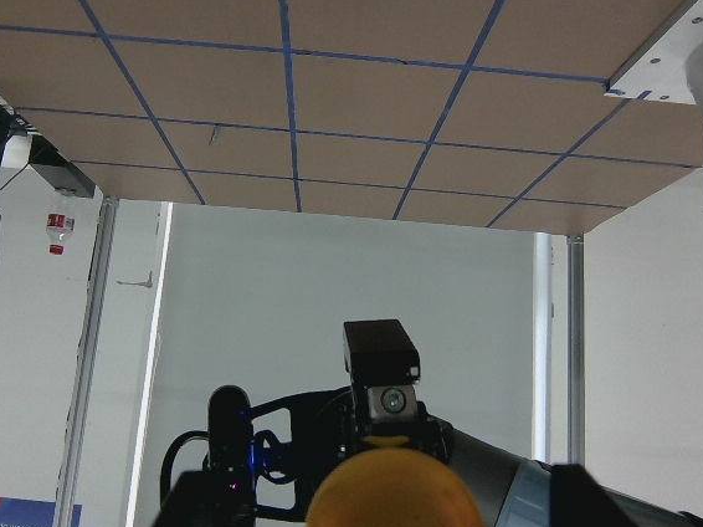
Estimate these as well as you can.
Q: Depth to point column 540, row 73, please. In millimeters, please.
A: 778 millimeters
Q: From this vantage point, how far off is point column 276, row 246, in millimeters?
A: 2435 millimeters
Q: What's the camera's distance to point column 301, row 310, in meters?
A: 2.394 meters
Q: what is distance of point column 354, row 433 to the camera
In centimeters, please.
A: 25.4 centimeters
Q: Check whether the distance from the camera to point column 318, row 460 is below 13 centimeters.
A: nope
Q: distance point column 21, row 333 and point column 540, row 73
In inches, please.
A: 92.3 inches
